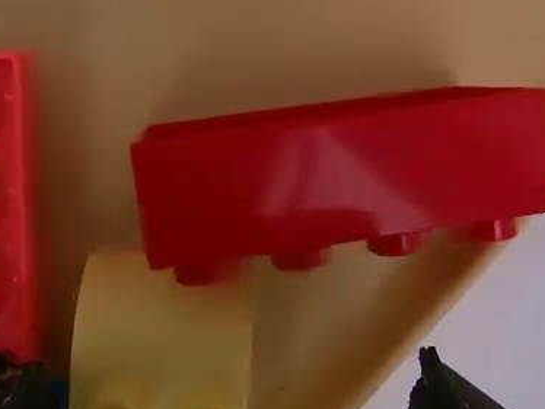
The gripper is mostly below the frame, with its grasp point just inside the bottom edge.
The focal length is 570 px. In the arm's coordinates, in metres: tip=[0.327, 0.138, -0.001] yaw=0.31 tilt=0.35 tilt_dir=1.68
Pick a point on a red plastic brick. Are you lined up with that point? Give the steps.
Red plastic brick: at (351, 171)
Going straight down, the gripper lands at: (227, 382)
Error right in the image ≈ 0.019 m
Error up in the image ≈ 0.038 m
Image right, in the arm's axes = (cos(yaw), sin(yaw)) = (cos(0.31), sin(0.31)) = (0.952, 0.305)
Image up, in the arm's axes = (-sin(yaw), cos(yaw)) = (-0.305, 0.952)
Move = error right × image right + error up × image up = 0.019 × (0.952, 0.305) + 0.038 × (-0.305, 0.952) = (0.006, 0.042) m
Target = tip + move = (0.327, 0.138) + (0.006, 0.042) = (0.333, 0.180) m
Length of the move = √(0.006² + 0.042²) = 0.042 m
Lined up (within 0.02 m)? 0.042 ≥ 0.02, so no
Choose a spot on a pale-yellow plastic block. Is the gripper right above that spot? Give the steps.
Pale-yellow plastic block: at (161, 364)
Going straight down, the gripper lands at: (227, 382)
Error right in the image ≈ -0.011 m
Error up in the image ≈ 0.004 m
Image right, in the arm's axes = (cos(yaw), sin(yaw)) = (cos(0.31), sin(0.31)) = (0.952, 0.305)
Image up, in the arm's axes = (-sin(yaw), cos(yaw)) = (-0.305, 0.952)
Move = error right × image right + error up × image up = -0.011 × (0.952, 0.305) + 0.004 × (-0.305, 0.952) = (-0.012, 0.000) m
Target = tip + move = (0.327, 0.138) + (-0.012, 0.000) = (0.315, 0.138) m
Length of the move = √((-0.012)² + 0.000²) = 0.012 m
Lined up (within 0.02 m)? 0.012 < 0.02, so yes
